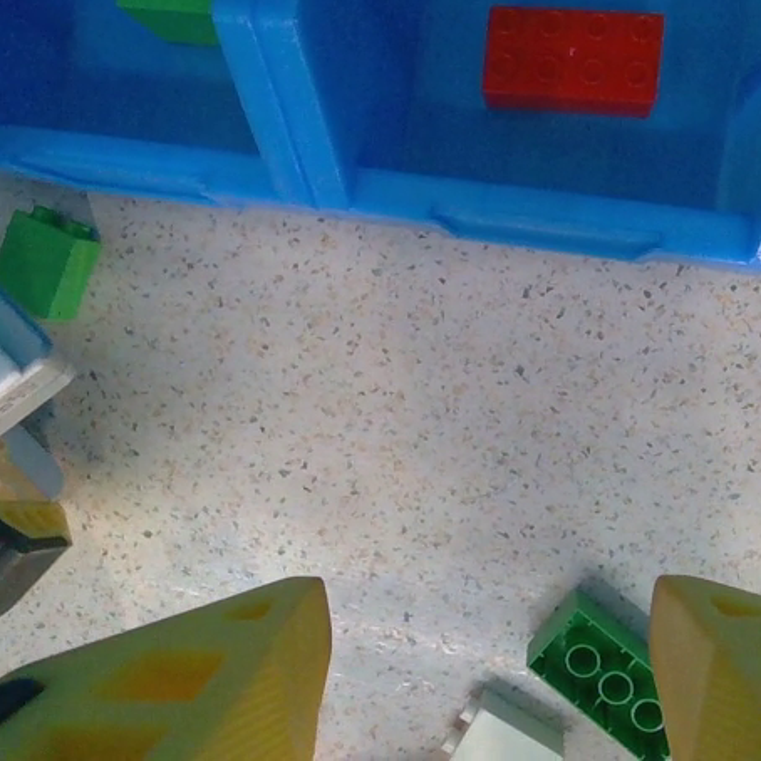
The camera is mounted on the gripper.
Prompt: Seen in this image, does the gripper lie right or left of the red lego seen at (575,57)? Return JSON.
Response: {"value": "left"}

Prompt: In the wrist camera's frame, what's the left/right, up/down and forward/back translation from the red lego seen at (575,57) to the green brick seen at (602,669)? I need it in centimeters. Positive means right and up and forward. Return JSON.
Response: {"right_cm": 1.3, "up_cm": -22.9, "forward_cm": 1.5}

